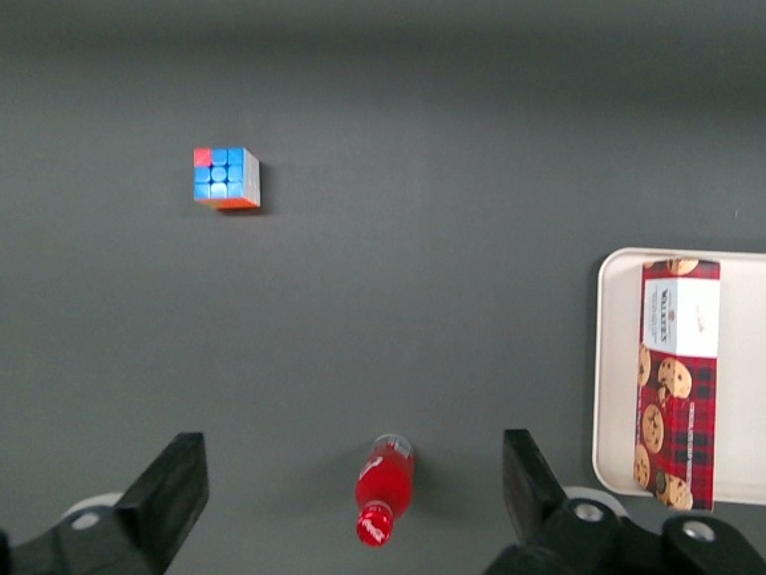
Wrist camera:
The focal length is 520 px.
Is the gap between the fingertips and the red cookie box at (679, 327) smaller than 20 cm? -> No
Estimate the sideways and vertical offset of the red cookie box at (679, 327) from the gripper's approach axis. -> Right 28.8 cm; down 5.6 cm
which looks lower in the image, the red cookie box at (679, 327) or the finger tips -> The finger tips
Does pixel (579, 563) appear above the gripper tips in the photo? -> No
